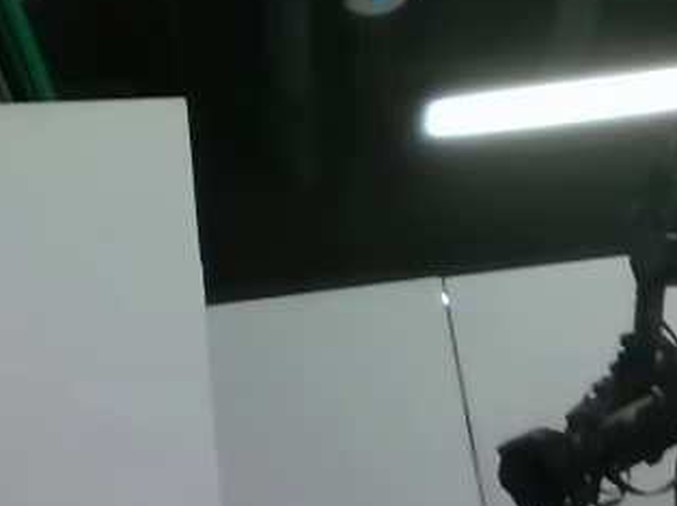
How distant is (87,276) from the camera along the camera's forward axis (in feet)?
3.268

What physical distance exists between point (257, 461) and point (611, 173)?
9.929 ft

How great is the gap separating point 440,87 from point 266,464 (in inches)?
120.17

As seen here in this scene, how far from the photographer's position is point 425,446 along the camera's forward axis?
1.528 meters

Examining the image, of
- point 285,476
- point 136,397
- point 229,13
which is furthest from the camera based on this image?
point 229,13

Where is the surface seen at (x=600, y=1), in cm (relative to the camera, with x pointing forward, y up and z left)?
(407.6, 77.9, -80.4)

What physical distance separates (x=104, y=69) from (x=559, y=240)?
1622 millimetres

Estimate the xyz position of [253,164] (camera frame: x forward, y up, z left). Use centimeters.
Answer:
(430.8, 29.2, 28.0)

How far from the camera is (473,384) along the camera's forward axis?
157.6cm

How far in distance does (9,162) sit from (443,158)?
132.39 inches

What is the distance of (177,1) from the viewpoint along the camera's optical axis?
350.0 cm

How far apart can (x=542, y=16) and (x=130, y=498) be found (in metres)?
3.441

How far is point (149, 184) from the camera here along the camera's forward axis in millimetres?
1065

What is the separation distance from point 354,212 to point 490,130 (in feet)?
1.831

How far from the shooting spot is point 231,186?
14.650 feet

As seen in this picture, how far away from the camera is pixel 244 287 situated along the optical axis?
15.481 ft

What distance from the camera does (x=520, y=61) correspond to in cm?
435.3

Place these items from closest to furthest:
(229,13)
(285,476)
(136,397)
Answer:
(136,397) < (285,476) < (229,13)

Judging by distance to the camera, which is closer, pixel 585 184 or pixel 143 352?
pixel 143 352

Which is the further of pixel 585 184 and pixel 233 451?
pixel 585 184

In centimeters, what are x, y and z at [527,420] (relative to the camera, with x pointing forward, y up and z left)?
(154.5, -19.3, -21.6)

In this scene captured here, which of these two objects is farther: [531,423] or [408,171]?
[408,171]

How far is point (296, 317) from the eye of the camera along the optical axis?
164.5cm
